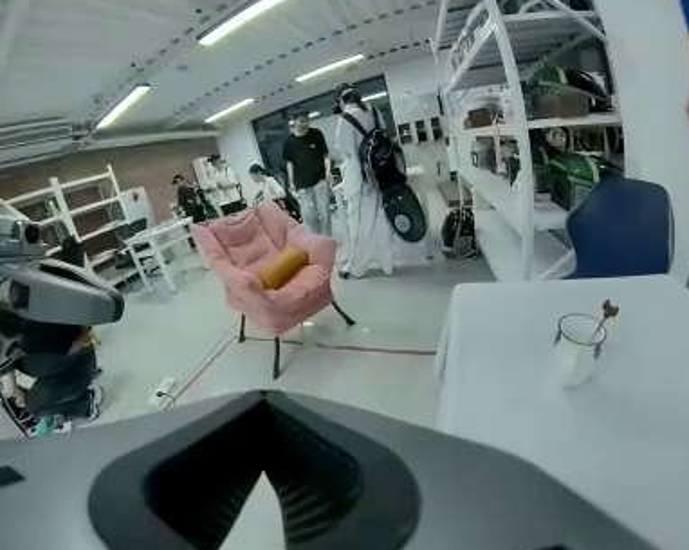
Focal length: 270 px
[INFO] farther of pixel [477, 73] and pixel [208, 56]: Pixel [208, 56]
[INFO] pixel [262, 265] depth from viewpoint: 5.4 feet
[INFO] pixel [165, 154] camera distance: 14.5 feet
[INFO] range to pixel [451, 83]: 6.5 feet
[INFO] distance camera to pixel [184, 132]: 14.5 feet
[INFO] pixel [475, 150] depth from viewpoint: 8.0 feet
